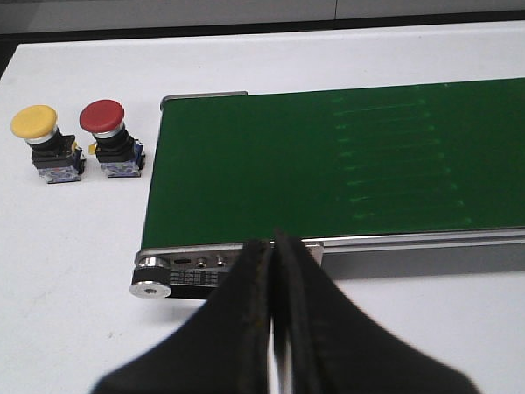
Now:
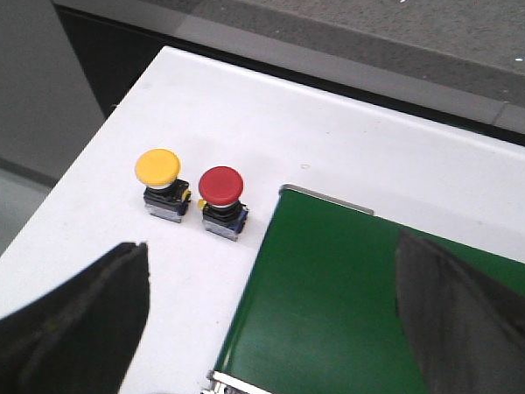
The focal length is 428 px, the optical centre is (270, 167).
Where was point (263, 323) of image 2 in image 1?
[175, 203]
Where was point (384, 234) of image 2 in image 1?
[261, 105]
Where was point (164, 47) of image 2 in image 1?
[19, 45]
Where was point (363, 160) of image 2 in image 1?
[237, 78]
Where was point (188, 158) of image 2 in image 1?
[72, 126]
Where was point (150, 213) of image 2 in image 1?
[48, 182]
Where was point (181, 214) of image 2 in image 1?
[79, 171]
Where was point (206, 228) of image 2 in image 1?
[109, 176]
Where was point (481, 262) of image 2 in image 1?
[345, 97]
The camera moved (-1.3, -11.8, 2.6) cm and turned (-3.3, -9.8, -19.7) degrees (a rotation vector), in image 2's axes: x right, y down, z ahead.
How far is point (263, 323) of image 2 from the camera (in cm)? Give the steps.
Same point in image 1: (175, 203)
Lens distortion: small
With the camera's turn undone = (175, 203) rotated by (3.3, 9.8, 19.7) degrees = (246, 157)
Shift in y = 157 - 323 = -166 px
Pixels from centre = 157 - 167 = -10 px
Depth = (focal length * move down - pixels from centre * move ahead) / shift = (428 * (-11.8) - (-10) * 2.6) / (-166) = (-5050.4 - (-26)) / (-166) = -5024.4 / (-166) = 30.3 cm
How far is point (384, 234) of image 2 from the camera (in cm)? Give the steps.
Same point in image 1: (261, 105)
Lens distortion: small
With the camera's turn undone = (261, 105) rotated by (3.3, 9.8, 19.7) degrees = (360, 92)
Shift in y = 92 - 234 = -142 px
Pixels from centre = 92 - 167 = -75 px
Depth = (focal length * move down - pixels from centre * move ahead) / shift = (428 * (-11.8) - (-75) * 2.6) / (-142) = (-5050.4 - (-195)) / (-142) = -4855.4 / (-142) = 34.2 cm
